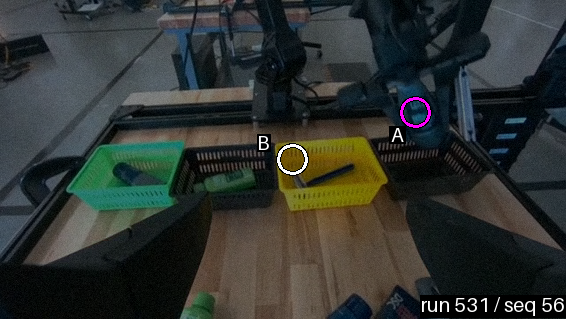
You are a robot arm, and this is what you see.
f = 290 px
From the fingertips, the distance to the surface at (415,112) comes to 30 centimeters.
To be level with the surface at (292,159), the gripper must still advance 37 centimeters.
